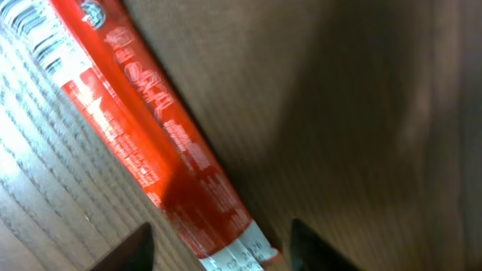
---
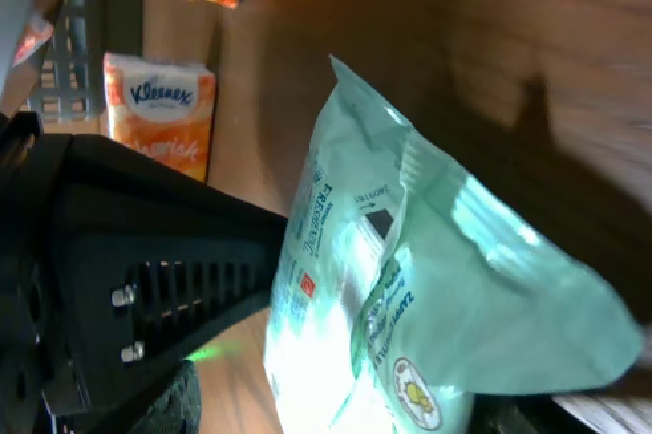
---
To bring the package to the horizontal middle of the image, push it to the right.
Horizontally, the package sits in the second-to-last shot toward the left.
